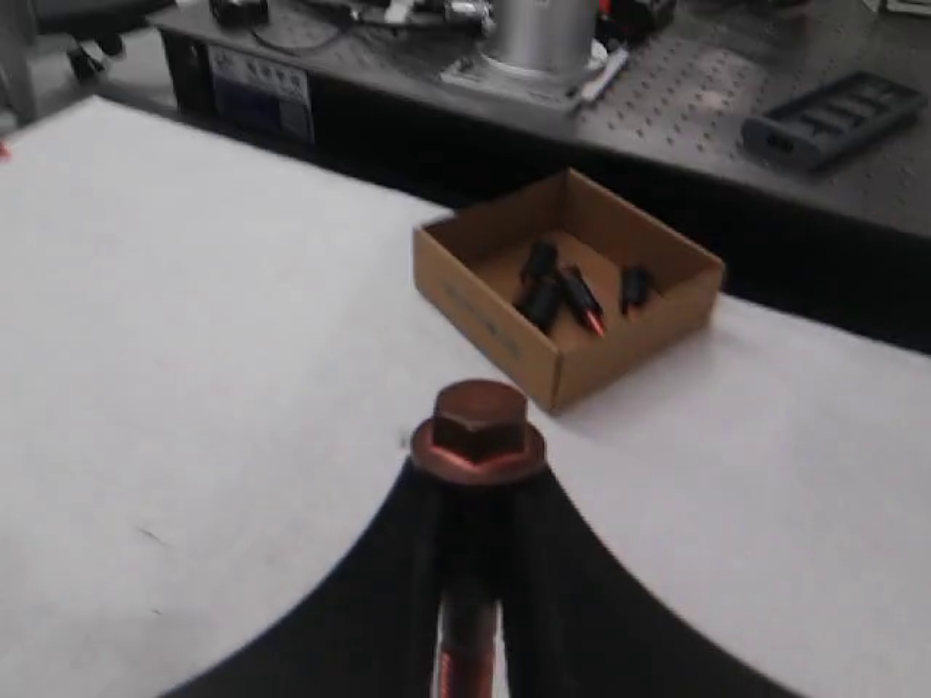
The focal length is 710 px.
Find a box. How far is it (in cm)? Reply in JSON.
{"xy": [597, 239], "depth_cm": 53.8}
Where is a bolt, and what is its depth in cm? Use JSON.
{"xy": [480, 415], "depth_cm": 10.4}
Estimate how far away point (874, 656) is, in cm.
32.2
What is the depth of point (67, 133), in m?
0.645
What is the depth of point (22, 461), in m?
0.380
